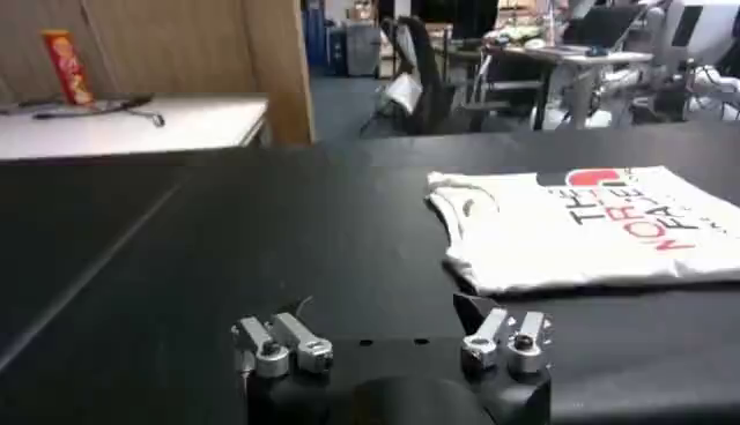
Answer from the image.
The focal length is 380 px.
Input: How far does the camera sit from the spot at pixel [341, 109] (millimeters)?
Output: 4437 mm.
Input: Is it the case that the shirt at [590, 225] lies farther from the camera than the spot at pixel [178, 98]? True or false?
Output: False.
Input: Need the closer of the spot at pixel [516, 252] and the spot at pixel [157, 87] to the camera.
Output: The spot at pixel [516, 252].
Input: Identify the one closer to the camera: the spot at pixel [483, 180] or the spot at pixel [426, 298].
Output: The spot at pixel [426, 298].
Input: Range to the spot at pixel [154, 357] (millimeters)?
Output: 293 mm.
Input: Between the shirt at [590, 225] and the spot at pixel [516, 252], how far is it (millimeters)?
Output: 105 mm.
Input: How far off is the spot at pixel [157, 87] from the spot at pixel [483, 180] (millimeters)?
Output: 1319 mm.
